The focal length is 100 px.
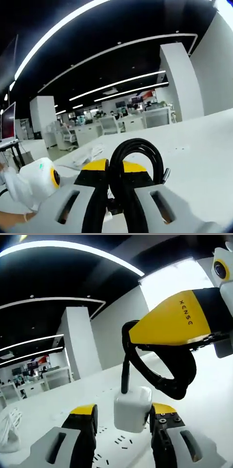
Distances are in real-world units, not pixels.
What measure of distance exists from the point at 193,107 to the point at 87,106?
15.046 feet

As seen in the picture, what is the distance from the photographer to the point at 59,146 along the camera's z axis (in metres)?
3.40

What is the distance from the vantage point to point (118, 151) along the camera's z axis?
0.370 feet

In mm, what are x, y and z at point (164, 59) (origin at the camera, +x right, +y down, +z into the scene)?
(1406, -1648, 2403)

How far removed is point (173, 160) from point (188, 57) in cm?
318.7

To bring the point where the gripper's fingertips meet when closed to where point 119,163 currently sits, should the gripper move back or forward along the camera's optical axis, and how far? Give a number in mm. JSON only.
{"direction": "back", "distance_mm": 25}

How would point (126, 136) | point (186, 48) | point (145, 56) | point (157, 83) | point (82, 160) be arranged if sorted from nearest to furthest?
point (82, 160), point (126, 136), point (186, 48), point (145, 56), point (157, 83)

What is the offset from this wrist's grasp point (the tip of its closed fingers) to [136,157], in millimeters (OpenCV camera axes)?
(83, 129, 295)

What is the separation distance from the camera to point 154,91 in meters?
4.77

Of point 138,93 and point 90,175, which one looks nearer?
point 90,175

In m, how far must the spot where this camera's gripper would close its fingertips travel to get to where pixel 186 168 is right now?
0.26

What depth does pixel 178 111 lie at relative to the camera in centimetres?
243.2

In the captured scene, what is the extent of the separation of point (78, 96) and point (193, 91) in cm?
482.8

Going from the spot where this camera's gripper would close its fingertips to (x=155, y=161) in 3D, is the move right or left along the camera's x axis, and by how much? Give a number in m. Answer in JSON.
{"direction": "right", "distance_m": 0.041}

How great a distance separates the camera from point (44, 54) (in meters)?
1.84

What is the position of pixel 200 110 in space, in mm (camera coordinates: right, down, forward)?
(2316, -152, 2137)

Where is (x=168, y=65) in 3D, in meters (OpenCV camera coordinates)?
(1.435, -1.399, 2.296)

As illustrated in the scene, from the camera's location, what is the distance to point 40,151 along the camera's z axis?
1.53m

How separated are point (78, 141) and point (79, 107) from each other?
264.9 centimetres

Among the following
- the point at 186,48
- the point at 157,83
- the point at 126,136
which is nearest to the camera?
the point at 126,136

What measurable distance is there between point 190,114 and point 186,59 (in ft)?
5.28

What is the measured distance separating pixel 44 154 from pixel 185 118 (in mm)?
3438

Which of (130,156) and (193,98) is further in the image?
(193,98)

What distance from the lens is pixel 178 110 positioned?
2.42 m

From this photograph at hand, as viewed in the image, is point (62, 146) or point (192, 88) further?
point (62, 146)

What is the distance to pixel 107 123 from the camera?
8.043 feet

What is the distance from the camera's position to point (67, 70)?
113.42 inches
